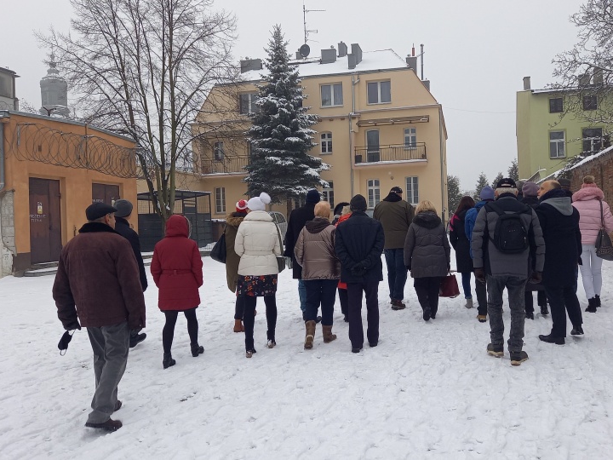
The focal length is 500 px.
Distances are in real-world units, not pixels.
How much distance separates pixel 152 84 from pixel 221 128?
3234 millimetres

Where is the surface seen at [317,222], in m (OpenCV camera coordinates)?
(0.15, -0.09, 6.15)

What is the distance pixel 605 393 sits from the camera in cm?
411

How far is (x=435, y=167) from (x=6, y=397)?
3041 centimetres

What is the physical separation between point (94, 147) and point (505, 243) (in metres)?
14.0

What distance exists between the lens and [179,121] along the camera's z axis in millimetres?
19827

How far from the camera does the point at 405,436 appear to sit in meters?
3.64

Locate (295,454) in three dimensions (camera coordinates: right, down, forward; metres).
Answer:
(-0.07, 1.57, 3.49)

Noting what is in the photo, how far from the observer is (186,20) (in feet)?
63.0

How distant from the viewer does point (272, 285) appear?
19.4 feet

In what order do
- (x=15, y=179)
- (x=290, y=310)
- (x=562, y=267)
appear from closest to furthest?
(x=562, y=267) → (x=290, y=310) → (x=15, y=179)

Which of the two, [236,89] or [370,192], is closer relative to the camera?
[236,89]

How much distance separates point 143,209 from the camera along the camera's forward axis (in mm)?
29146

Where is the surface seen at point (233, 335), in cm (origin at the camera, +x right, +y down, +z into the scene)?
(-101, 148, 706)

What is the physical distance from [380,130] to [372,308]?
95.9 ft

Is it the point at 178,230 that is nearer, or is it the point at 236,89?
the point at 178,230

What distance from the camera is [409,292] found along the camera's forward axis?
9741 mm

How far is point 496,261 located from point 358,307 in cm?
169

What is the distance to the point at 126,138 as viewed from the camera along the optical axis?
17535mm

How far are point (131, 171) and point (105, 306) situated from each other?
14.6 m

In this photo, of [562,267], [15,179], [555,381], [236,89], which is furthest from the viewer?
[236,89]

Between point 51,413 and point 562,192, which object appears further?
point 562,192

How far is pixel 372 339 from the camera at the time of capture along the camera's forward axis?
599 cm
